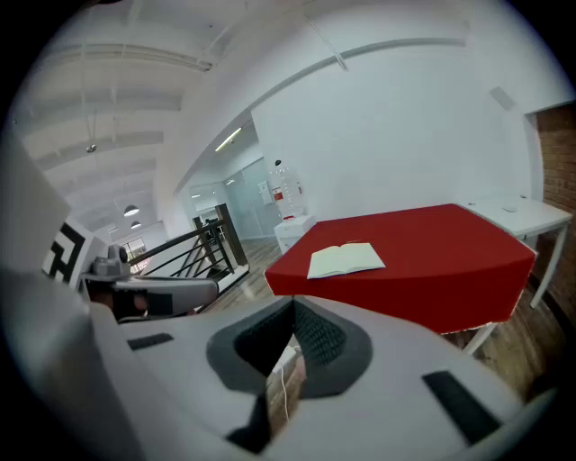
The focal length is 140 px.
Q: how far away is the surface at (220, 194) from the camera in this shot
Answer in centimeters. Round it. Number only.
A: 484
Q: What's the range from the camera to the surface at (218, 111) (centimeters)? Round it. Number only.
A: 139
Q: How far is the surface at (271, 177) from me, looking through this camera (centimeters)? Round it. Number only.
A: 112
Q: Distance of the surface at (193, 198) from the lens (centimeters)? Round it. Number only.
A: 420
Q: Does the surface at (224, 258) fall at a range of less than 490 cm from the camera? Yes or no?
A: yes
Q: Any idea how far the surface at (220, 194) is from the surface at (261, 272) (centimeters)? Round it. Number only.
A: 397
